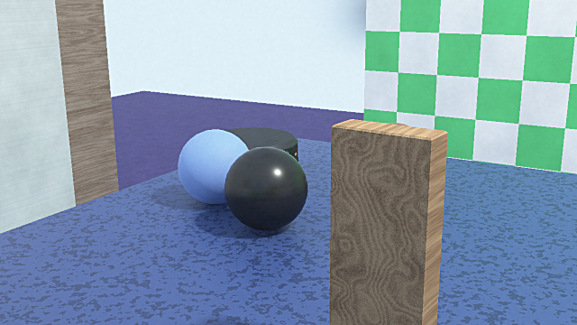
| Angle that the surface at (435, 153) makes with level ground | 90° |
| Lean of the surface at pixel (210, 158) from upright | 28° |
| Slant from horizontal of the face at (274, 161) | 34° |
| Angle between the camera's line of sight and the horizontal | 15° |
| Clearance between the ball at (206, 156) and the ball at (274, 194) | 0.5 inches |
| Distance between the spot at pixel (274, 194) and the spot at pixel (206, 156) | 3.1 inches |
